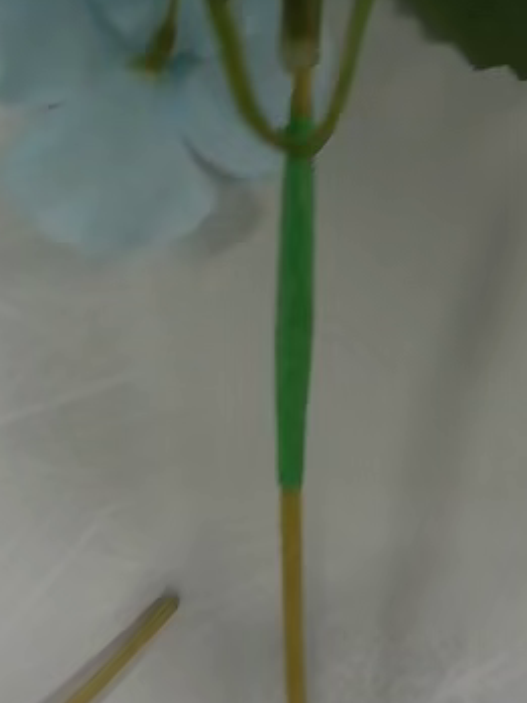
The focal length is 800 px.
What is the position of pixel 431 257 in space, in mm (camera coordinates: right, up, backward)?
(28, 16, -131)

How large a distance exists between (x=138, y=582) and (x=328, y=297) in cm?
6.2

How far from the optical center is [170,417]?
5.61 inches

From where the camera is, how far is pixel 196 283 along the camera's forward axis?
0.450 feet

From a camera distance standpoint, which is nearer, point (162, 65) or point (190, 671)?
point (162, 65)

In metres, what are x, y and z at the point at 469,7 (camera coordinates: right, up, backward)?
(0.034, 0.056, -0.122)

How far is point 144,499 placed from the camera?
0.15m

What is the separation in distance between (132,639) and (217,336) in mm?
58

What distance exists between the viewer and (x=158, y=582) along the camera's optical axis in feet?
0.49

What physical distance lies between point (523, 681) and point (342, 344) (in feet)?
0.22

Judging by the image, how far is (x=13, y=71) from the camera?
132 millimetres

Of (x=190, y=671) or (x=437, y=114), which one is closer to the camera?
(x=437, y=114)

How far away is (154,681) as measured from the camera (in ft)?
0.50

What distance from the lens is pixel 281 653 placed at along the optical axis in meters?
0.15

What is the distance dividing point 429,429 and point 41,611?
0.08 metres

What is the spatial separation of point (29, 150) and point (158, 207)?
0.03 m

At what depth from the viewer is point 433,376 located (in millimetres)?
135

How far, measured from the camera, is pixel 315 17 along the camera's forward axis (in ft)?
0.41

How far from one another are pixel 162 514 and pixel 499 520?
0.06 m

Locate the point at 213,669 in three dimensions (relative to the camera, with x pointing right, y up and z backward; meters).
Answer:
(-0.009, -0.056, -0.151)
